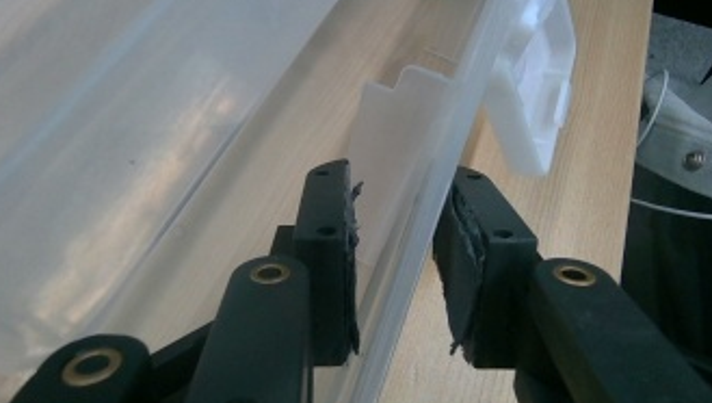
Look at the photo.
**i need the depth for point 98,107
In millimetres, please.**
198

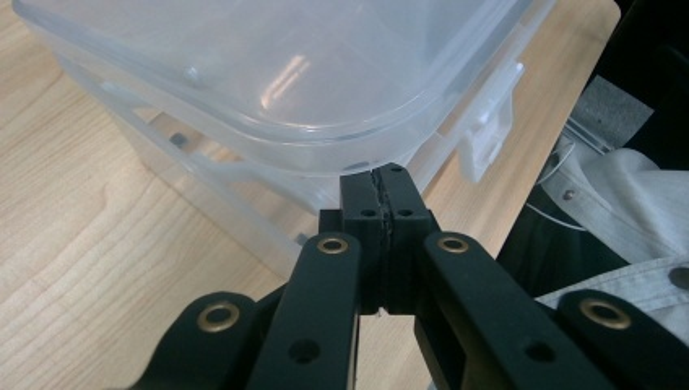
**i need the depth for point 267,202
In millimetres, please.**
259

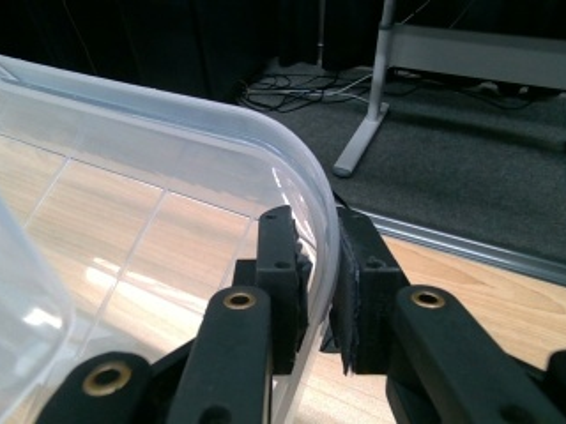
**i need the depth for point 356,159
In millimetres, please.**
1384

